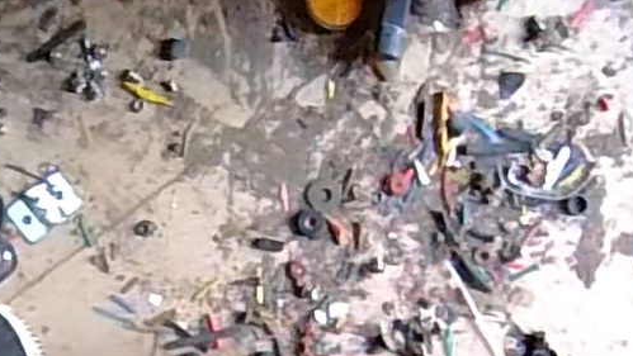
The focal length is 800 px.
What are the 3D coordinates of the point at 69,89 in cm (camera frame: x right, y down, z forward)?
(-16.0, -5.7, 51.0)

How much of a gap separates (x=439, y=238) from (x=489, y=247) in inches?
1.16

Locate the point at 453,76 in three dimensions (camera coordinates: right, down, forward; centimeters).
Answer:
(8.3, -6.2, 49.2)

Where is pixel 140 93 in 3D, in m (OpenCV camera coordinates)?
(-0.112, -0.054, 0.504)

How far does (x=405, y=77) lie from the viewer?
1.617ft

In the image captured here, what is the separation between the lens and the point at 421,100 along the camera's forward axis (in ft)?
1.616

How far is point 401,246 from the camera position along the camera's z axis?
19.53 inches

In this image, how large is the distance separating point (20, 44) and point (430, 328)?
0.316 m

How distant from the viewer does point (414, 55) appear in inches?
19.41

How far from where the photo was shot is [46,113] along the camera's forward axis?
0.513 meters

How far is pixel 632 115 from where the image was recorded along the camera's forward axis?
0.484 meters

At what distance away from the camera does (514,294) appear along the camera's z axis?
49.1cm

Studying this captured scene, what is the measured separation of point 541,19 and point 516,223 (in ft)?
0.402

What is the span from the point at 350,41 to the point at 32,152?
218mm

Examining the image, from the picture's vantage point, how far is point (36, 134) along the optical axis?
0.515m

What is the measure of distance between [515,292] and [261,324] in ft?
0.508

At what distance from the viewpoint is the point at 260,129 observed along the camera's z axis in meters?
0.503

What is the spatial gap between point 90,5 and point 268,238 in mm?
188
